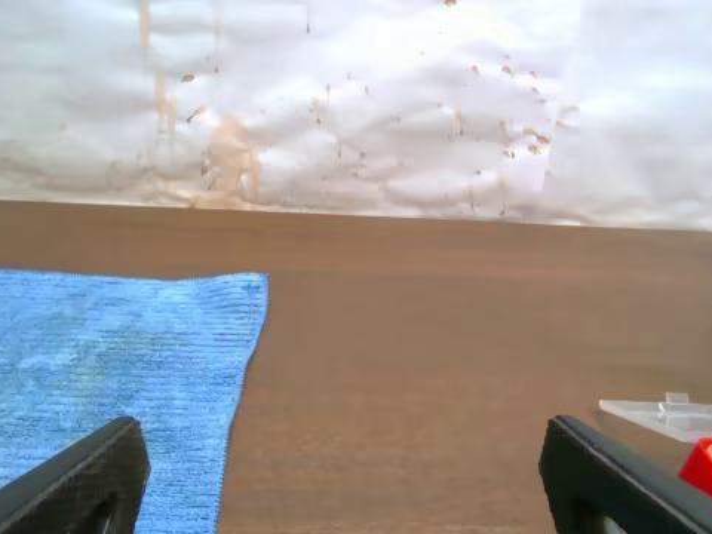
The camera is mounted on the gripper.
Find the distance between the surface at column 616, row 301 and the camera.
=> Approximately 18.9 inches
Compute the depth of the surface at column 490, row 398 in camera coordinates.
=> Approximately 13.9 inches
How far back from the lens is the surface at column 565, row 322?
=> Approximately 17.5 inches
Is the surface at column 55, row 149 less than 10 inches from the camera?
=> No
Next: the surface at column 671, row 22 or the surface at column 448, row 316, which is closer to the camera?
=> The surface at column 448, row 316
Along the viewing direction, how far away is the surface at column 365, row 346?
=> Approximately 15.4 inches
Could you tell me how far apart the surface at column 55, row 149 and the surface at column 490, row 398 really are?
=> Approximately 22.3 inches
